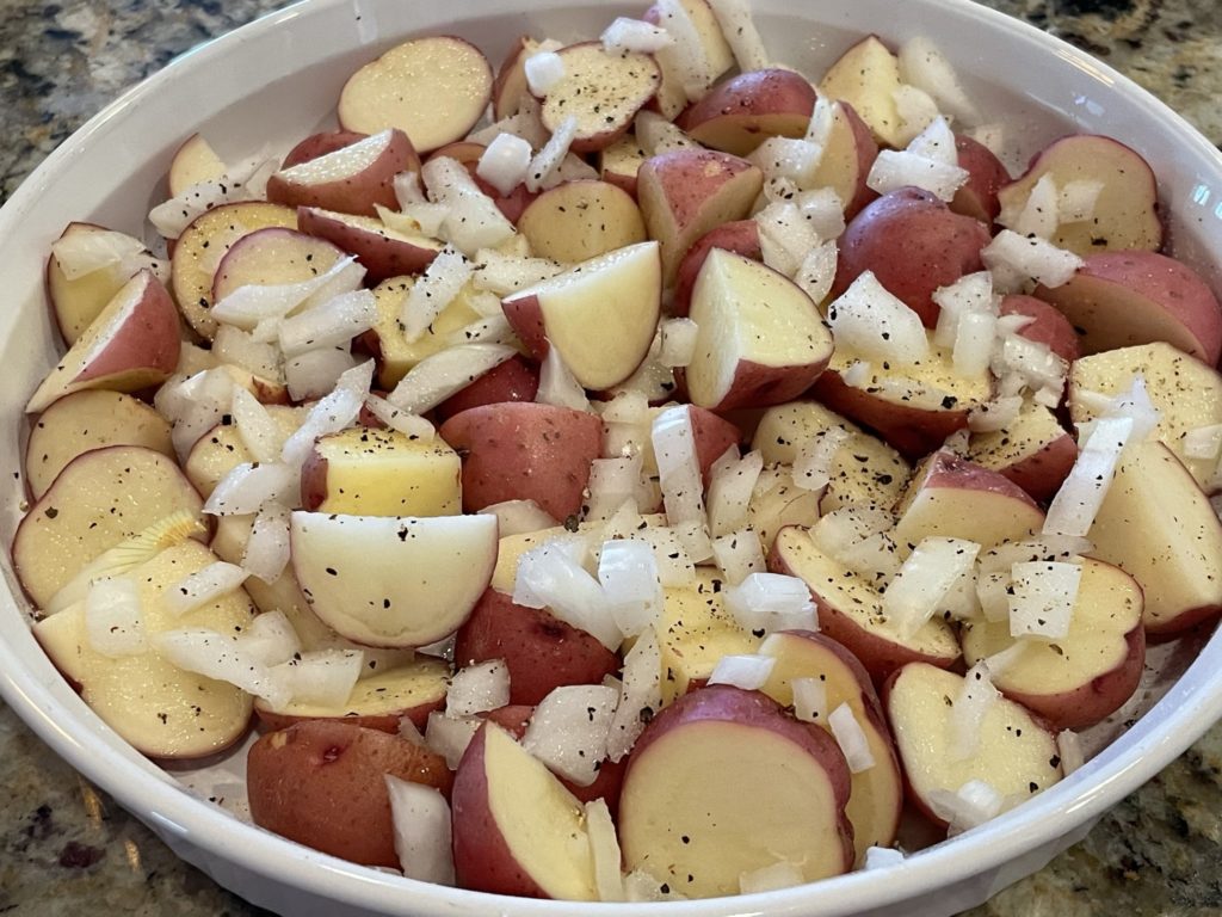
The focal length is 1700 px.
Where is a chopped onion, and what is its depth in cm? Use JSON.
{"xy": [220, 662], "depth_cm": 37.6}
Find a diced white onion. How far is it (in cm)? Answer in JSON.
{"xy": [420, 830], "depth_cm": 35.5}
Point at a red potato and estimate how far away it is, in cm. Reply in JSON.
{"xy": [715, 802], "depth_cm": 34.8}
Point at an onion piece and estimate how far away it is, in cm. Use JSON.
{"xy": [637, 695], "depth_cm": 37.0}
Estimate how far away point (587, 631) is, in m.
0.378
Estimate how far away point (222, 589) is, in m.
0.391
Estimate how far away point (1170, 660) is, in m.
0.406
